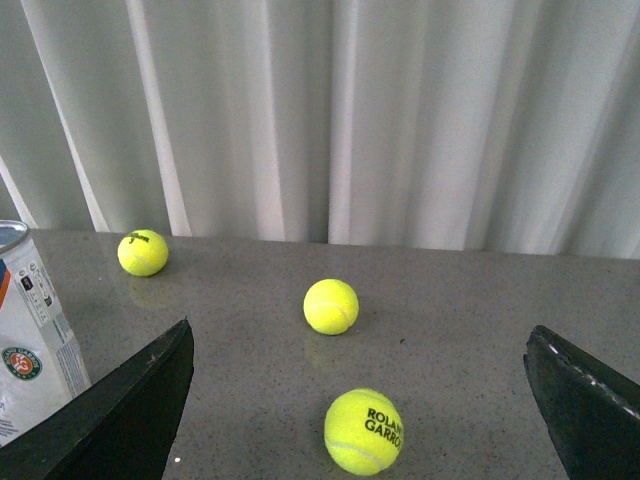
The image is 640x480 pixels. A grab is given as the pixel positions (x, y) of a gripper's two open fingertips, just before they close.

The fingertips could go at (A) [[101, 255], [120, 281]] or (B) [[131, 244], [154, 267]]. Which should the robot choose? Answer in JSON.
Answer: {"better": "B", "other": "misses"}

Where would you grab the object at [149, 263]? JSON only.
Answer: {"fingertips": [[114, 258], [171, 252]]}

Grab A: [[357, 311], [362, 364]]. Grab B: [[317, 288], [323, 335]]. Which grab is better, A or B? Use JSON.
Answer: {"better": "B", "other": "finger_hits_object"}

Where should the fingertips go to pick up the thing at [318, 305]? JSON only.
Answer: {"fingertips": [[298, 309], [364, 307]]}

